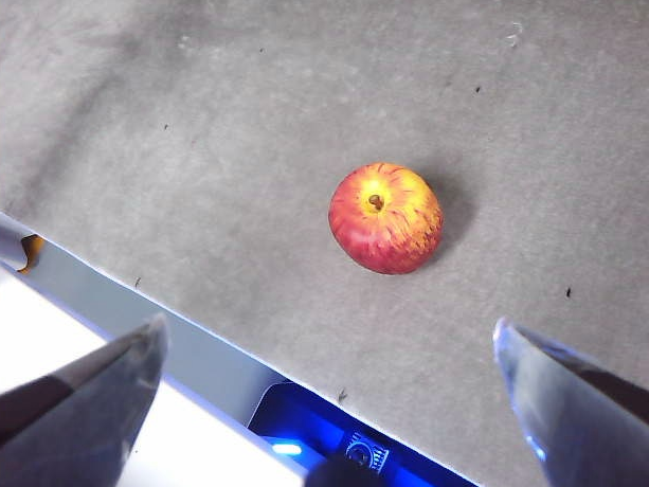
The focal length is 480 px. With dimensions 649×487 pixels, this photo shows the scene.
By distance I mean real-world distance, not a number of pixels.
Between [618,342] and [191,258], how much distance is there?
327 mm

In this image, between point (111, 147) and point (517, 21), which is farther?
point (111, 147)

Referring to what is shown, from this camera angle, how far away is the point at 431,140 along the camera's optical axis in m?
0.367

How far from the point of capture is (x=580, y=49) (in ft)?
1.123

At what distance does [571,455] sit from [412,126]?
1.015ft

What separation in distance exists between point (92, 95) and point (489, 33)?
0.426 metres

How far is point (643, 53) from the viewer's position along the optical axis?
1.064 ft

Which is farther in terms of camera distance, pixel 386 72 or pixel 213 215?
pixel 213 215

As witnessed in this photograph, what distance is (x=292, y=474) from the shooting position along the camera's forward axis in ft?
1.081

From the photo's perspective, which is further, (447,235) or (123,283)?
(123,283)

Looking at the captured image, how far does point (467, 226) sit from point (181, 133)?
293 mm

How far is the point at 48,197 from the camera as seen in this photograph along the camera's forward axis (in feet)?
1.708

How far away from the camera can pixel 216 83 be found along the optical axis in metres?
0.475

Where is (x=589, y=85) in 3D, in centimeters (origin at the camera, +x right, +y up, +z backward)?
(18.6, 11.1, -33.2)

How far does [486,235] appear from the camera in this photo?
32.9cm

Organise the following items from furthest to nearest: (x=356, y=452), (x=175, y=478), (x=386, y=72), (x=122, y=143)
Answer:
(x=356, y=452) → (x=122, y=143) → (x=386, y=72) → (x=175, y=478)

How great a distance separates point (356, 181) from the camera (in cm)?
31.0

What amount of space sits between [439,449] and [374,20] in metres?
0.350

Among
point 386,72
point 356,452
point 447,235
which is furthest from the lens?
point 356,452

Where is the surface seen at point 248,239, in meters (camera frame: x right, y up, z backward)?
(-0.065, 0.003, -0.406)

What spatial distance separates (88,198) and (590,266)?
45.7cm

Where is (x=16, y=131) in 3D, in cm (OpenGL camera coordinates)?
(-36.8, 13.4, -58.0)

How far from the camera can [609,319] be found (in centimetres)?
28.6
